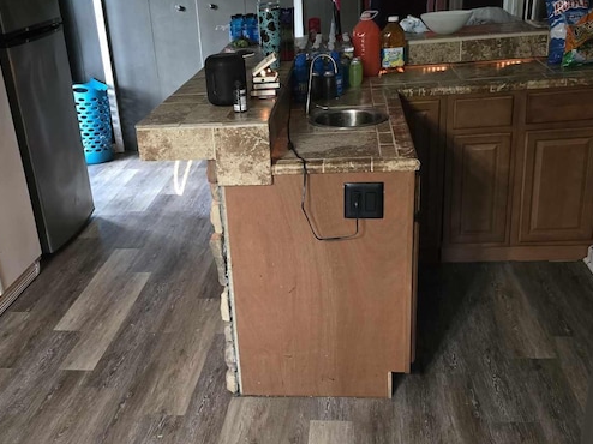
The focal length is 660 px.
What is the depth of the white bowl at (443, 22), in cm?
329.1
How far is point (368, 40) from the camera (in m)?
3.09
